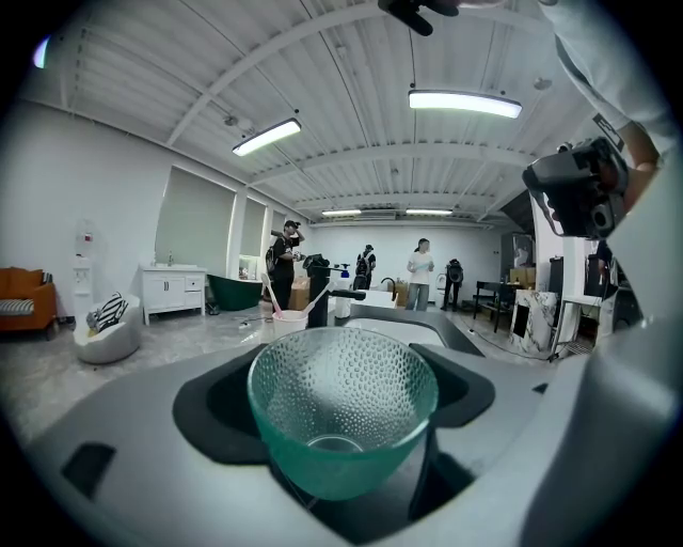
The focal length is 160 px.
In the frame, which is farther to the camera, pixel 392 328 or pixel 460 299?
pixel 460 299

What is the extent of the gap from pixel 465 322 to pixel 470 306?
1645 millimetres

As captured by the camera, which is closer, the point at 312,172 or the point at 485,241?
the point at 312,172

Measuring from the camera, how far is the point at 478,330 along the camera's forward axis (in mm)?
2327

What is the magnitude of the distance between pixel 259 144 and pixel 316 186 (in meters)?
2.030

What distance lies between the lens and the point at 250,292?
297.4 centimetres

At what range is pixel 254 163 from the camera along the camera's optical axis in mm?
2630

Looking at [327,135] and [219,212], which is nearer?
[327,135]

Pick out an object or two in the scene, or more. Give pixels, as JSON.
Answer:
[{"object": "green glass bowl", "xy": [342, 411]}]

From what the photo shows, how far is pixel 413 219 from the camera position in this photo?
464.8 cm

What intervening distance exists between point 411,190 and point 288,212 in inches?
141.55

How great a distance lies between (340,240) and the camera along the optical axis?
5.307 m

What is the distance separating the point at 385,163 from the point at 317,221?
3.221 metres

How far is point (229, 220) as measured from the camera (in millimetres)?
3077

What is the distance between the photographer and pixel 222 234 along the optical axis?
294.9cm

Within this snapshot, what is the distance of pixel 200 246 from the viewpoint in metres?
2.489

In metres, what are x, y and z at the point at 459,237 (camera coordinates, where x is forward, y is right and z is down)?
(4.328, 3.675, -1.005)

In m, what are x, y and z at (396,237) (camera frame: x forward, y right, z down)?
(4.836, 1.718, -1.007)
